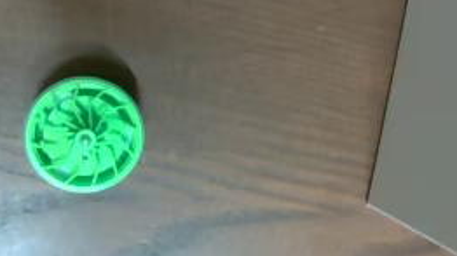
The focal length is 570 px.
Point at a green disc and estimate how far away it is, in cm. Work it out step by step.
Pixel: (82, 133)
Opposite edges: (25, 134), (143, 134)
Apparent size = 143 - 25 = 118 px
True size ≈ 5.1 cm
Depth = focal length · true size / apparent size = 570 · 5.1 / 118 = 24.6 cm
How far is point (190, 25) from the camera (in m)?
0.282
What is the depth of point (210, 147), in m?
0.292
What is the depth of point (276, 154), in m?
0.302
